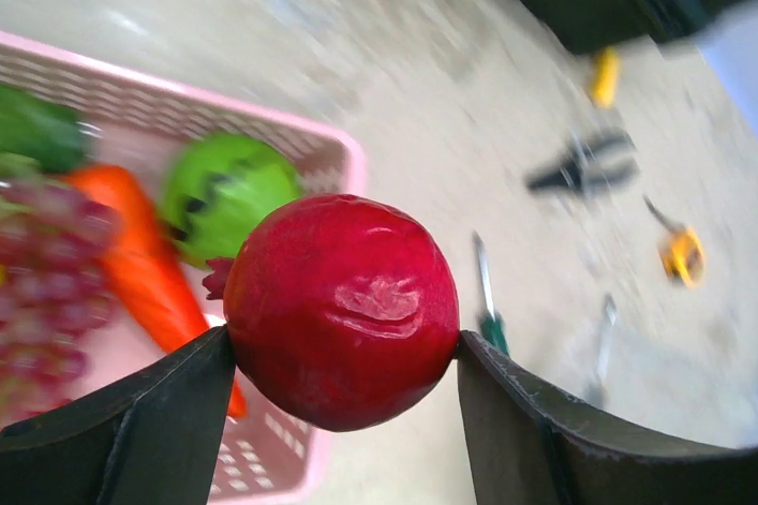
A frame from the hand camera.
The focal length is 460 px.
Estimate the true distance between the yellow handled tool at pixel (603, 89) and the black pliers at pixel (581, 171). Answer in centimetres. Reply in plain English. 9.1 centimetres or so.
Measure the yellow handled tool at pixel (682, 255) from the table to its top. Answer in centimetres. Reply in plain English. Its top is 1.6 centimetres up.
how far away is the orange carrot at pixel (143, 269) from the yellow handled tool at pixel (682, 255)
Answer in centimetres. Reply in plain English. Best guess: 61.2 centimetres.
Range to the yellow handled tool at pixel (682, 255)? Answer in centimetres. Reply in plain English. 57.7 centimetres.
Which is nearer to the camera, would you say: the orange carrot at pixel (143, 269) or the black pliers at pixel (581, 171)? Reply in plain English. The orange carrot is the nearer one.
